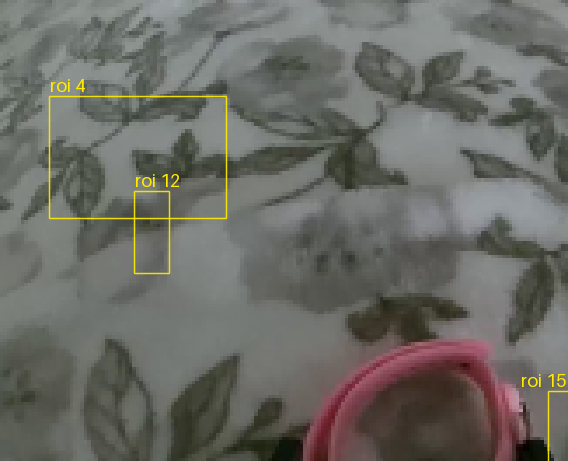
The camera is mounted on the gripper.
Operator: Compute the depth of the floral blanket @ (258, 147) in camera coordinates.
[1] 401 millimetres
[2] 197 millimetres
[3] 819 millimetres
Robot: [2] 197 millimetres
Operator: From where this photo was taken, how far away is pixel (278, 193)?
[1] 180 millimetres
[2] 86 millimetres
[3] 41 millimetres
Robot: [1] 180 millimetres
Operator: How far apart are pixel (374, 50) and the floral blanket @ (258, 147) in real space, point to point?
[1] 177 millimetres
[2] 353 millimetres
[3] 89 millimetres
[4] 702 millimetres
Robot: [3] 89 millimetres
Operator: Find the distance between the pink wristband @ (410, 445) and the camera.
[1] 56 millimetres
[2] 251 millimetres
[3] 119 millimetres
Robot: [3] 119 millimetres
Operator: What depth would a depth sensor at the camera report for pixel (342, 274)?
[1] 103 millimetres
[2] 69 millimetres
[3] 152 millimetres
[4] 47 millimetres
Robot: [3] 152 millimetres
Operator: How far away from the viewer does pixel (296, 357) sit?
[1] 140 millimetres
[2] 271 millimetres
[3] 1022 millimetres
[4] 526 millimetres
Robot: [1] 140 millimetres
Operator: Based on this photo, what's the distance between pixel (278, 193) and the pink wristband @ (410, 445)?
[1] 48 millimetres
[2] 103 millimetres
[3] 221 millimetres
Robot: [2] 103 millimetres
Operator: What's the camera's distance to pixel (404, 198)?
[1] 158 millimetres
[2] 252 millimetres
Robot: [1] 158 millimetres
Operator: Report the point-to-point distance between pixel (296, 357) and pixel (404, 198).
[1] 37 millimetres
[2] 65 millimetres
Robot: [2] 65 millimetres
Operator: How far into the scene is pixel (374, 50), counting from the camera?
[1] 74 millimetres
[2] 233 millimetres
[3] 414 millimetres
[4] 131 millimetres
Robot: [2] 233 millimetres
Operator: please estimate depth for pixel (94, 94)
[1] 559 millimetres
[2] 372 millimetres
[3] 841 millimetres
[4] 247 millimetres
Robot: [4] 247 millimetres
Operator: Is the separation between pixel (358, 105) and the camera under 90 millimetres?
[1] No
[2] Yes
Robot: [1] No
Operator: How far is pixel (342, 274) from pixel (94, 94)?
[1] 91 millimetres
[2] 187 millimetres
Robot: [2] 187 millimetres
